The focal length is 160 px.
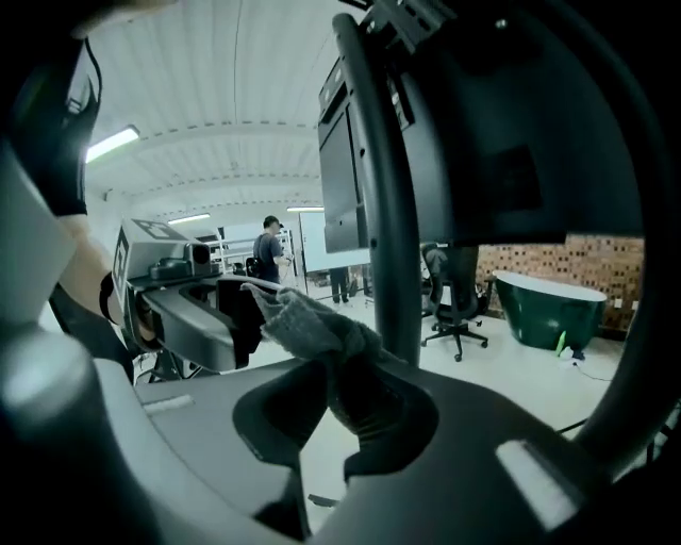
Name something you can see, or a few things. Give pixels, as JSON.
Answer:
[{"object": "fuzzy grey cloth", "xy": [310, 325]}]

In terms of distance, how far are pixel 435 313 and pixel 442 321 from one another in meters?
0.10

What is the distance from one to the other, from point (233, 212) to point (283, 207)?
4.896 feet

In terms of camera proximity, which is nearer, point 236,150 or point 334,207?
point 334,207

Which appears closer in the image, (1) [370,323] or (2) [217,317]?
(2) [217,317]

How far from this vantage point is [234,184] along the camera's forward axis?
2.74m

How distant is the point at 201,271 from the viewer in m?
0.13

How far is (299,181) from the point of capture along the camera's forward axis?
10.983 ft

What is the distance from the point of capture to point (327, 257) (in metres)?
2.45

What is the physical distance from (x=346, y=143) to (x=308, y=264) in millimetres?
2006

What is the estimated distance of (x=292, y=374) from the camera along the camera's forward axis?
72 millimetres

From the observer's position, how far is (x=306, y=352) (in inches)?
3.60

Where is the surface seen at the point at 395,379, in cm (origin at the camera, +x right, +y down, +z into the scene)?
(2.6, 5.1, 6.6)

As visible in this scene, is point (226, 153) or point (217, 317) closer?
point (217, 317)

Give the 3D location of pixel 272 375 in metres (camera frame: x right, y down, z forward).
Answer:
(-0.032, 0.048, 0.065)

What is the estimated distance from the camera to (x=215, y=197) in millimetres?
3214

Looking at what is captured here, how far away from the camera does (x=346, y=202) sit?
1.402 feet

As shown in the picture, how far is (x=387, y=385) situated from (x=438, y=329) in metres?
2.06
